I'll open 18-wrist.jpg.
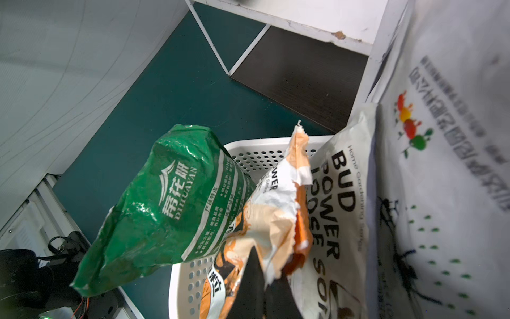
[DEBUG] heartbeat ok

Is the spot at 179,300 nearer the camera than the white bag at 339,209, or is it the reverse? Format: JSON {"value": "white bag at 339,209"}
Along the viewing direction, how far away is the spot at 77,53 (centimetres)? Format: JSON {"value_cm": 43.1}
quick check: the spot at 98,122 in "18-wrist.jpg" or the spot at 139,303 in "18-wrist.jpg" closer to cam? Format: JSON {"value": "spot at 139,303 in \"18-wrist.jpg\""}
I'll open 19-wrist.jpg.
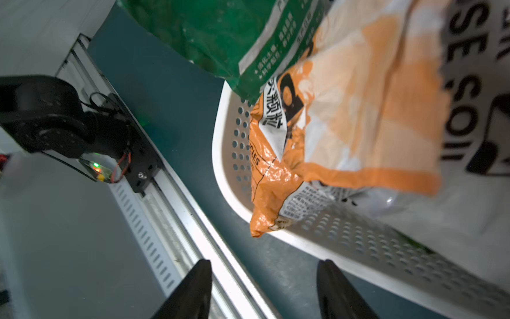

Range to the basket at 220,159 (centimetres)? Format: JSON {"value_cm": 19.4}
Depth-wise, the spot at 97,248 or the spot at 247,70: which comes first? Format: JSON {"value": "spot at 247,70"}
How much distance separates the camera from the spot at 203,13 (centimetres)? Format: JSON {"value_cm": 11.5}
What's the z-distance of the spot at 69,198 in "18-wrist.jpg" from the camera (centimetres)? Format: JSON {"value_cm": 42.4}
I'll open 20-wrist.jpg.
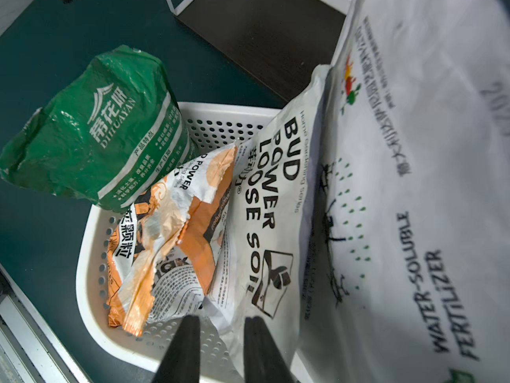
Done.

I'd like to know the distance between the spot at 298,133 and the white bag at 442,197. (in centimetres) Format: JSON {"value_cm": 9.0}
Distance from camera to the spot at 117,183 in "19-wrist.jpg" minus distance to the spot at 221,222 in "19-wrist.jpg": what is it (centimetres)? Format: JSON {"value_cm": 8.7}
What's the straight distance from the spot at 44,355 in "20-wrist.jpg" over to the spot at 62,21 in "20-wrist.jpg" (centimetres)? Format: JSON {"value_cm": 51.9}
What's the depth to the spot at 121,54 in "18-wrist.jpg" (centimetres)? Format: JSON {"value_cm": 49.5}
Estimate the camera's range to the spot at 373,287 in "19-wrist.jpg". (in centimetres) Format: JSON {"value_cm": 20.8}
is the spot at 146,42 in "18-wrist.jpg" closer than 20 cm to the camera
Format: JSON {"value": false}
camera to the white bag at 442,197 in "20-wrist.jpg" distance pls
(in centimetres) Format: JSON {"value_cm": 8.3}
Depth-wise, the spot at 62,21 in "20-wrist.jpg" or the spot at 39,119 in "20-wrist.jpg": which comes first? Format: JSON {"value": "spot at 39,119 in \"20-wrist.jpg\""}
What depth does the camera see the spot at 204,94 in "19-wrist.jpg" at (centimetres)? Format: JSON {"value_cm": 32.9}
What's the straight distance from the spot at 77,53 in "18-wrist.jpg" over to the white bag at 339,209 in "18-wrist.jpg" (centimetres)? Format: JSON {"value_cm": 64.2}
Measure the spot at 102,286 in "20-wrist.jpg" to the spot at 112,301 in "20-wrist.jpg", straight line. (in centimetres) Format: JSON {"value_cm": 2.9}
